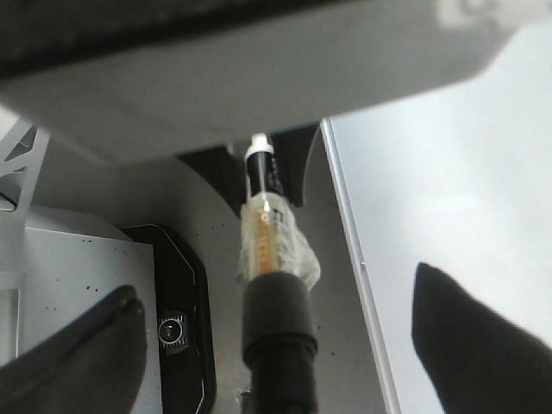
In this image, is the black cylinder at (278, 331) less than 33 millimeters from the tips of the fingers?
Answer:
yes
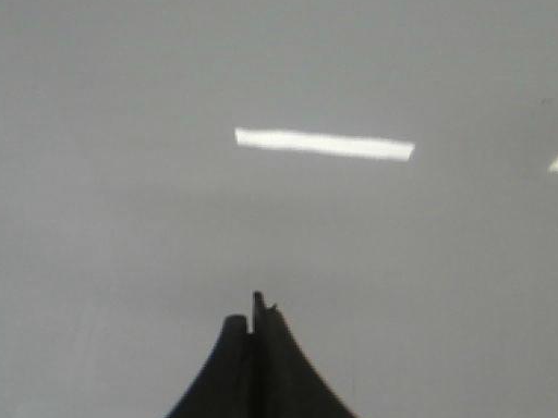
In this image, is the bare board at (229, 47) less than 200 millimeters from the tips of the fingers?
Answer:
no
